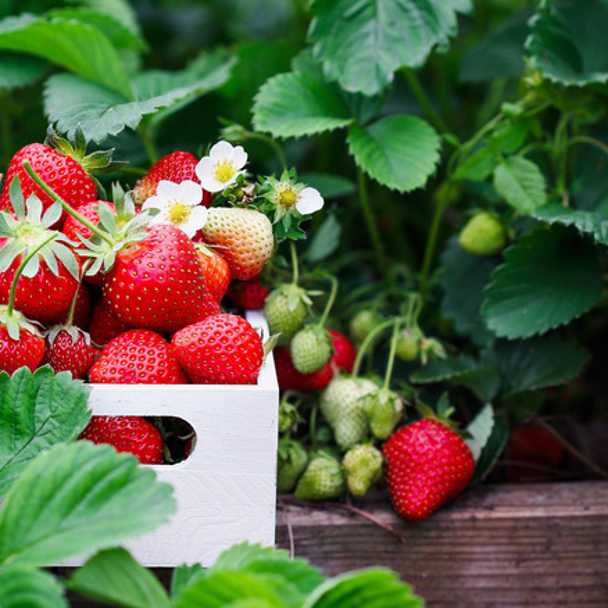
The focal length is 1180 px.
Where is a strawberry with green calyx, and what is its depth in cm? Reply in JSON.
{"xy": [146, 271], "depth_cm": 42.6}
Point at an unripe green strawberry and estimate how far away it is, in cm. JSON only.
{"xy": [347, 408], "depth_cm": 51.1}
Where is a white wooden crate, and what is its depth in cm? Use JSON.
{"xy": [199, 480], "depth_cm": 43.4}
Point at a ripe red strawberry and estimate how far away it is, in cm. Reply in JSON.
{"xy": [9, 254], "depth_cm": 41.9}
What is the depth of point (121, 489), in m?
0.377
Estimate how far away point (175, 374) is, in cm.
43.6
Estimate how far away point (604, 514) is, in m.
0.515
